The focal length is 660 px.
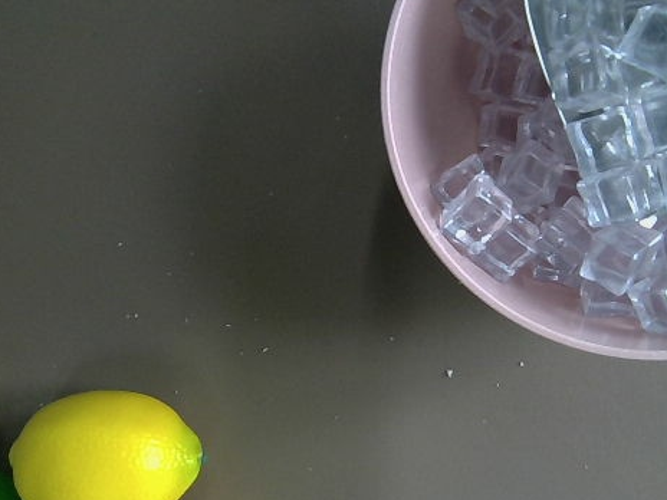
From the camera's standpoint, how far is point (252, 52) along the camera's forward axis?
36.3 centimetres

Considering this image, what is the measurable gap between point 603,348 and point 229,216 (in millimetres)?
206

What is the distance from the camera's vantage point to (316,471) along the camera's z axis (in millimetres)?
351

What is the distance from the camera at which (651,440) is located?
32.4cm

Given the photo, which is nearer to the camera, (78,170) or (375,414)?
(375,414)

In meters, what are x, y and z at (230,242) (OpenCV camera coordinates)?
(-0.055, -0.004, 0.362)

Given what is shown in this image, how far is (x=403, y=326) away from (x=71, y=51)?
0.235 metres

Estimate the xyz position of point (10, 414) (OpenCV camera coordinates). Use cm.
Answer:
(-17.9, 9.2, 37.9)

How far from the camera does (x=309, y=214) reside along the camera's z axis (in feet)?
1.166

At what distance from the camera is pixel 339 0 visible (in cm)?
35.6

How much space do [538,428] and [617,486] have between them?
49mm

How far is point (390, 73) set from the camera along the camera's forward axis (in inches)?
9.96

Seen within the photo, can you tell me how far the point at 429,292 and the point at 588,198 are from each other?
4.36 inches

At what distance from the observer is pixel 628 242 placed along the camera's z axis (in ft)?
0.837

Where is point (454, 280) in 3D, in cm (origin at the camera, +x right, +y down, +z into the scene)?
(6.3, 1.6, 34.2)

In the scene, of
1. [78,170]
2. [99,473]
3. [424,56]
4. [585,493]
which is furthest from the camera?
[78,170]

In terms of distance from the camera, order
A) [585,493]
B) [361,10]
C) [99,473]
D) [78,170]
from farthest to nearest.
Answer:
1. [78,170]
2. [361,10]
3. [585,493]
4. [99,473]

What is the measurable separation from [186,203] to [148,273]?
0.142 feet

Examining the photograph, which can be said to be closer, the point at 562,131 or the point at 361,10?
the point at 562,131

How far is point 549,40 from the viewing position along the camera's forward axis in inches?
10.06

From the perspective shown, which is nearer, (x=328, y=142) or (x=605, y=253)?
(x=605, y=253)

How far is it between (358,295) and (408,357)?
4.2 cm

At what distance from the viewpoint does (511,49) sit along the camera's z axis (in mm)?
291
